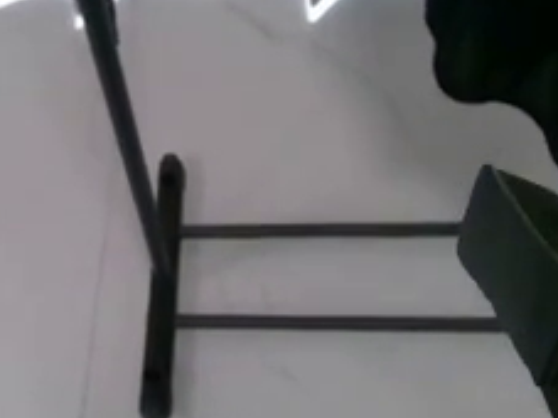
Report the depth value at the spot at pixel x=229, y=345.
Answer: approx. 1.054m
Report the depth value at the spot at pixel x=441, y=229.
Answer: approx. 1.143m
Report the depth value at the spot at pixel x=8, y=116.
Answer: approx. 1.252m
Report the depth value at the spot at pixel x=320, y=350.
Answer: approx. 1.054m
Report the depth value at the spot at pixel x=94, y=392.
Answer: approx. 1.010m
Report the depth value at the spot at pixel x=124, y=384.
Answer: approx. 1.018m
